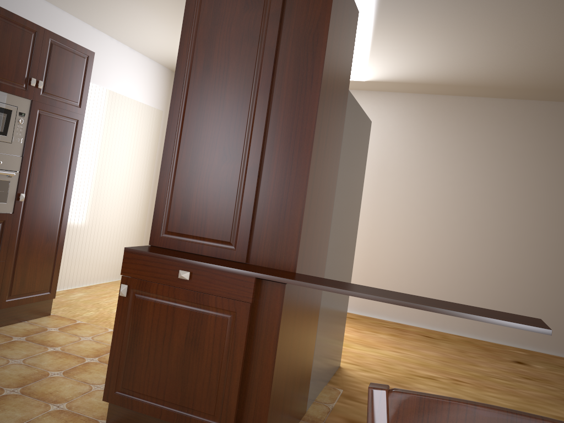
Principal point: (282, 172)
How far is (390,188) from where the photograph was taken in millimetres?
5289

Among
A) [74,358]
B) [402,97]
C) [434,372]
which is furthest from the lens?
[402,97]

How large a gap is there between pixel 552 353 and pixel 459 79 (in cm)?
277

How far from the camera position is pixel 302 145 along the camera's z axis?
213 centimetres

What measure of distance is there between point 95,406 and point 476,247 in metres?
3.91

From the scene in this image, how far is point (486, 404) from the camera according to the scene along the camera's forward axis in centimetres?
45

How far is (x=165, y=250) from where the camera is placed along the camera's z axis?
86.8 inches

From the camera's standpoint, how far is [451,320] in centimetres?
497

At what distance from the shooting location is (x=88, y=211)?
15.5 feet

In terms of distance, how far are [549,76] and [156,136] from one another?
13.3 feet

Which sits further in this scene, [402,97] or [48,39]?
[402,97]

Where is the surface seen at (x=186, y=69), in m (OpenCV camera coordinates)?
(-0.46, -0.50, 2.33)

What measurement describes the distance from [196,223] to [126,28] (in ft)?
9.36

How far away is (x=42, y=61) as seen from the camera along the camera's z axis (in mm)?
3302

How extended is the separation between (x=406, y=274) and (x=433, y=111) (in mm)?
1757

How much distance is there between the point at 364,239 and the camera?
533cm

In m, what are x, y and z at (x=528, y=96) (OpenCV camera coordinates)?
(2.43, -0.75, 4.80)

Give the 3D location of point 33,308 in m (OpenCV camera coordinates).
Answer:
(-1.78, 0.98, 3.50)

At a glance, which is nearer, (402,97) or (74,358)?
(74,358)

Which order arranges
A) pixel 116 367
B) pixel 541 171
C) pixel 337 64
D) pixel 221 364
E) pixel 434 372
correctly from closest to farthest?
pixel 221 364 < pixel 116 367 < pixel 337 64 < pixel 434 372 < pixel 541 171

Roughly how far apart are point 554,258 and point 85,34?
4.92m

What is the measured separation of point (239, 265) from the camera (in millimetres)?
2062

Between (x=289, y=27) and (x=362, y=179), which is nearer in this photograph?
(x=289, y=27)
